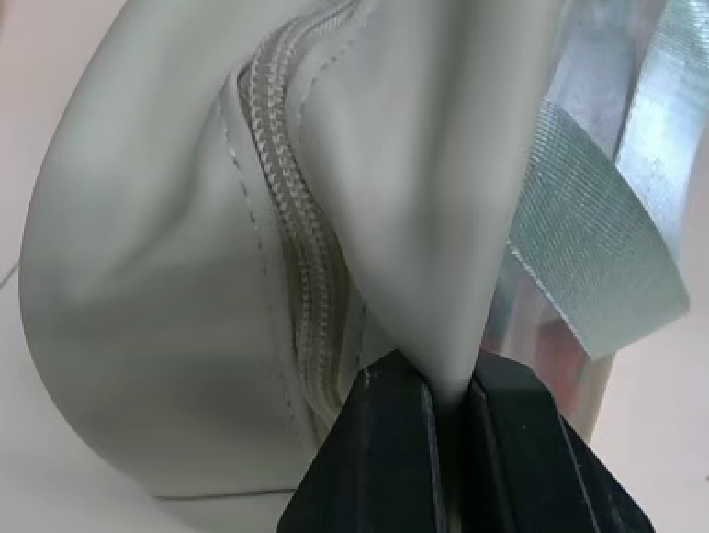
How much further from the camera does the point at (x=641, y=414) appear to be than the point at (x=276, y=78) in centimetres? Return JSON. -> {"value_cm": 10.8}
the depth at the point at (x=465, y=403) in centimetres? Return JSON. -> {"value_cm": 8.0}
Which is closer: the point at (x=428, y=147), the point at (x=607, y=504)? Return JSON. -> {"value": "point at (x=607, y=504)"}
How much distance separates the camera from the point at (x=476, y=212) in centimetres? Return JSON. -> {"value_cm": 8.1}
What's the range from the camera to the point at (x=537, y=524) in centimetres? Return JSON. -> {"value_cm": 6.2}
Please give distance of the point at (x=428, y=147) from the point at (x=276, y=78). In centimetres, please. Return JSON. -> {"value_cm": 2.6}
